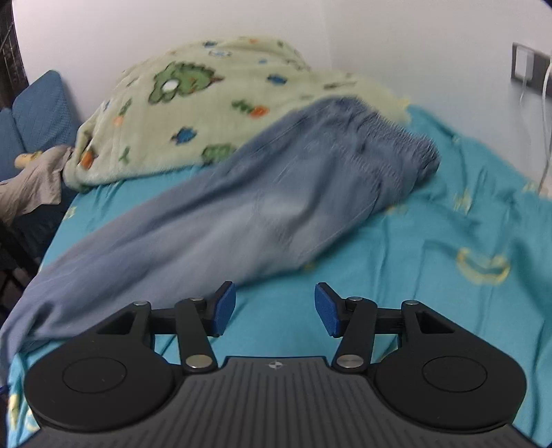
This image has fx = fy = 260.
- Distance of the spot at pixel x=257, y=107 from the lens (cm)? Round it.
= 52
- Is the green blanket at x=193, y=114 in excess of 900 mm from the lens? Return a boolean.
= false
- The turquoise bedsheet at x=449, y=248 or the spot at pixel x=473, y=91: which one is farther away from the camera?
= spot at pixel x=473, y=91
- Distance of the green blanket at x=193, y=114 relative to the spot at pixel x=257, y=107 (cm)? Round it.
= 14
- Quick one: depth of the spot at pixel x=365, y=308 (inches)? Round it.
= 3
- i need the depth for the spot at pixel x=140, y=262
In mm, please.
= 258
